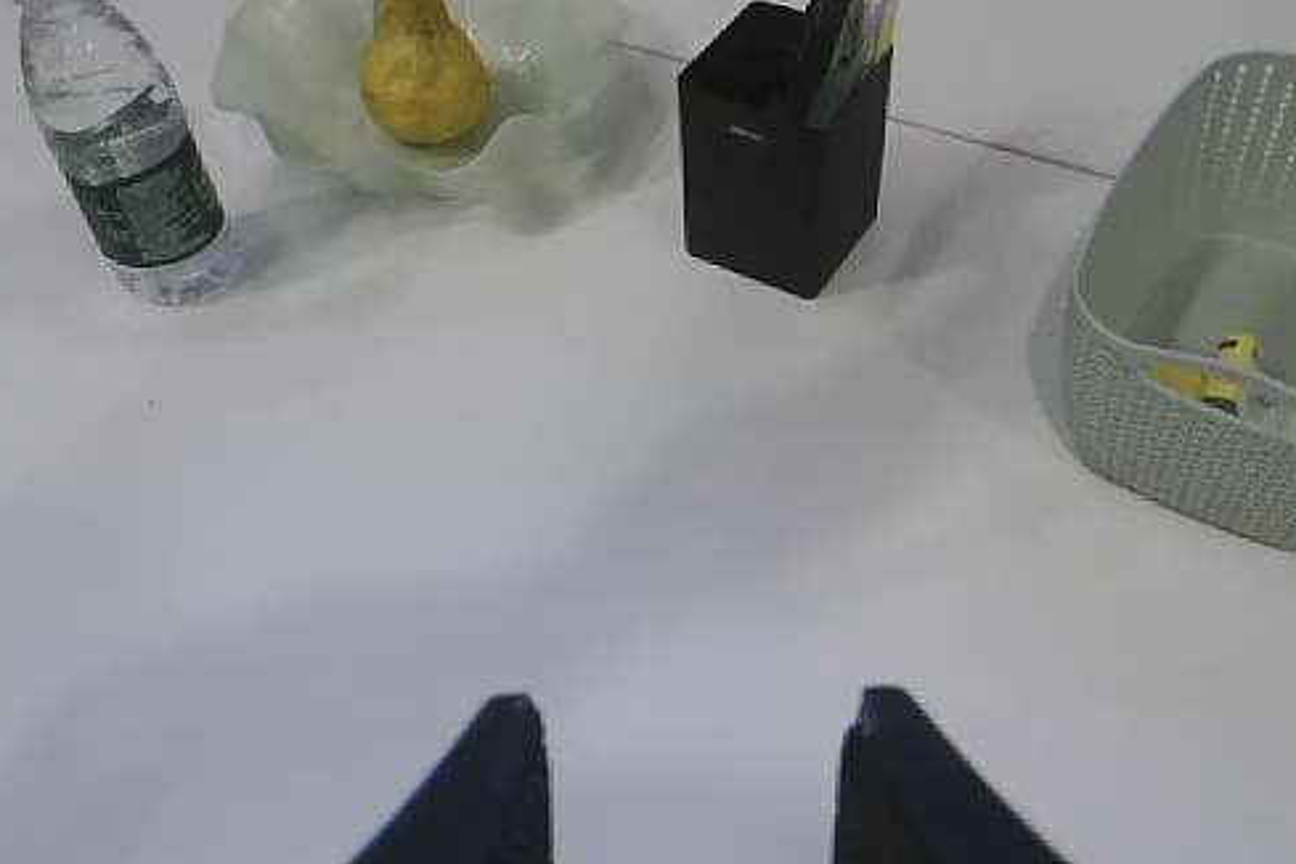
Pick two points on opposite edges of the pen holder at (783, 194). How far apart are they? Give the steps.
Actual size: about 12.5 cm
Opposite edges: (767, 281), (791, 9)
Size in the image = sqrt((791 - 767)^2 + (281 - 9)^2) = 273 px
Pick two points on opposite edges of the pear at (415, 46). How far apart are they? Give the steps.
Actual size: about 5.7 cm
Opposite edges: (361, 78), (455, 24)
Size in the image = sqrt((455 - 361)^2 + (78 - 24)^2) = 108 px
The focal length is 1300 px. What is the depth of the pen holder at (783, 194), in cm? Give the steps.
Depth = focal length * actual size / size in the image = 1300 * 12.5 / 273 = 59.5 cm
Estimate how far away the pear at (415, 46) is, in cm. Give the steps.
Depth = focal length * actual size / size in the image = 1300 * 5.7 / 108 = 68.6 cm
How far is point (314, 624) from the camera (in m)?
0.52
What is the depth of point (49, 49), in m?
0.55
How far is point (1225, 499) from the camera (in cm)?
50.9
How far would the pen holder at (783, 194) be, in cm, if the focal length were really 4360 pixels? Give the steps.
Depth = focal length * actual size / size in the image = 4360 * 12.5 / 273 = 199.6 cm
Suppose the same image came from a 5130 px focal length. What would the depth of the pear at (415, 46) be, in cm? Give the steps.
Depth = focal length * actual size / size in the image = 5130 * 5.7 / 108 = 270.8 cm
